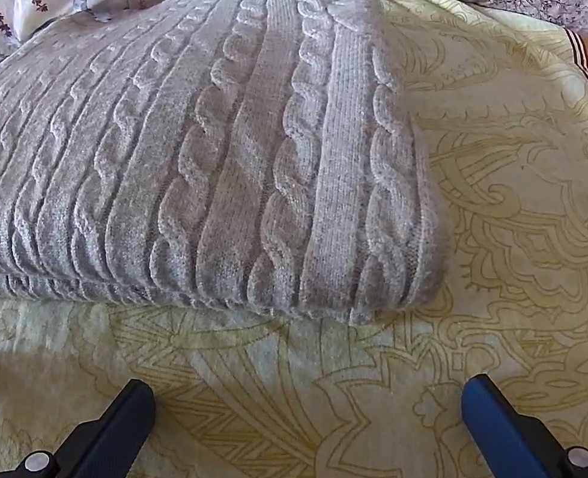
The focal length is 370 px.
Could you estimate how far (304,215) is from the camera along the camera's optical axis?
0.092m

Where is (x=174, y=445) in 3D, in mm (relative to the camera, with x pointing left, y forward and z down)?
(39, 99, 64)

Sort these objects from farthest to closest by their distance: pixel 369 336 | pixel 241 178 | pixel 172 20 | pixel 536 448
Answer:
pixel 172 20 → pixel 369 336 → pixel 241 178 → pixel 536 448

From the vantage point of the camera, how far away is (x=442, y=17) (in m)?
0.238

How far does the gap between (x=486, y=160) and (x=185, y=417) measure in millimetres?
169

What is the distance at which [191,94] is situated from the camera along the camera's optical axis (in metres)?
0.109

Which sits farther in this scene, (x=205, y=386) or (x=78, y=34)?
(x=78, y=34)

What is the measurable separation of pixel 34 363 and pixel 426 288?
141 millimetres

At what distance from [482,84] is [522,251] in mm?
122

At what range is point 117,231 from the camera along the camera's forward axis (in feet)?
0.298

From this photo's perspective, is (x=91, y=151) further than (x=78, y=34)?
No

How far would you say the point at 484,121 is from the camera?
176 mm

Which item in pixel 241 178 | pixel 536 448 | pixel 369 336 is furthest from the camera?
pixel 369 336

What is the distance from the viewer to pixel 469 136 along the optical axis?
169 mm

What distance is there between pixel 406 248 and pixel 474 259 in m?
0.065

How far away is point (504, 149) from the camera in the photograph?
0.165 metres

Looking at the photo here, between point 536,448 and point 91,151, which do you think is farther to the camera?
point 91,151

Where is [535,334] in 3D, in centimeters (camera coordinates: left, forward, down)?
(-9.0, 11.4, 3.4)

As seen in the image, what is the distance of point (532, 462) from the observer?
0.191ft

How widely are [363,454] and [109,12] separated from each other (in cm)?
35.7

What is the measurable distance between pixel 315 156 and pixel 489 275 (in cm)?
8.3

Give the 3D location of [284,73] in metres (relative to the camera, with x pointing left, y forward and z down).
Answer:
(0.004, 0.116, -0.056)

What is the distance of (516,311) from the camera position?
4.69 inches
